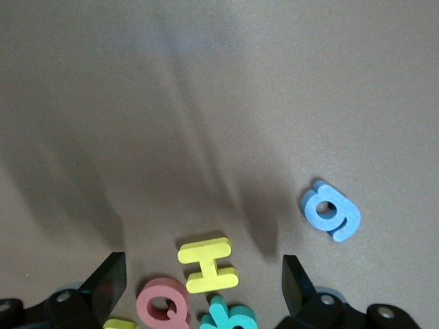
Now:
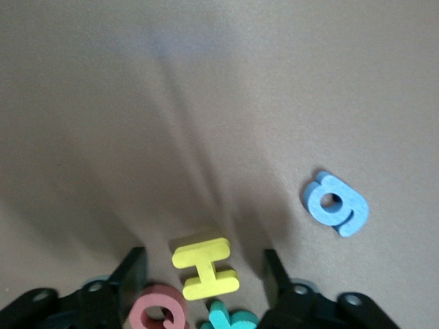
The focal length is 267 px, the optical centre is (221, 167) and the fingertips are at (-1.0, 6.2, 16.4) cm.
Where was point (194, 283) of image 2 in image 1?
[197, 277]
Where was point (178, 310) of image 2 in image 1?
[181, 301]
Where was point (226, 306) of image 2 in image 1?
[225, 300]
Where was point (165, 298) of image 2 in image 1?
[169, 290]
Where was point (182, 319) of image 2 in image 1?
[185, 310]
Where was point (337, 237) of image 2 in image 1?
[331, 242]
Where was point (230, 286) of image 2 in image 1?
[230, 282]
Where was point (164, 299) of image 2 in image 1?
[168, 290]
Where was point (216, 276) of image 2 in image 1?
[217, 272]
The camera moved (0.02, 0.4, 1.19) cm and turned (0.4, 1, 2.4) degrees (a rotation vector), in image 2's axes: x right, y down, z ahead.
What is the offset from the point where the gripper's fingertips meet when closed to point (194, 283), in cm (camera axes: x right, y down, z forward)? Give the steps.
Same point in image 1: (197, 277)
Lens distortion: small
Corrected for the turn = (197, 277) rotated by (-0.4, -1, -2.4) degrees = (197, 280)
Disparity in x = 197 − 194 = 3 px, too small to triangulate
Depth by eye ≈ 14.6 cm
Right of the camera = (x − centre x) × depth ÷ focal length = (194 − 221) × 14.6 ÷ 267 = -1.5 cm
Down from the camera = (y − centre y) × depth ÷ focal length = (283 − 167) × 14.6 ÷ 267 = 6.3 cm
From the fingertips = (right, down, depth) − fingertips = (-1.5, 6.3, 14.6) − (-1.0, 6.2, 16.4) = (-0.5, 0.1, -1.8) cm
Between the fingers? yes
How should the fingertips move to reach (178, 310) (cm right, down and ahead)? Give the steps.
Same point in image 1: (181, 301)
Lens distortion: small
Corrected for the turn = (181, 301) rotated by (-0.4, -1, -2.4) degrees = (182, 305)
Disparity in y = 305 − 310 = -5 px, too small to triangulate
Depth by eye ≈ 14.8 cm
Right of the camera = (x − centre x) × depth ÷ focal length = (178 − 221) × 14.8 ÷ 267 = -2.4 cm
Down from the camera = (y − centre y) × depth ÷ focal length = (310 − 167) × 14.8 ÷ 267 = 7.9 cm
From the fingertips = (right, down, depth) − fingertips = (-2.4, 7.9, 14.8) − (-1.0, 6.2, 16.4) = (-1.4, 1.7, -1.6) cm
Between the fingers? maybe
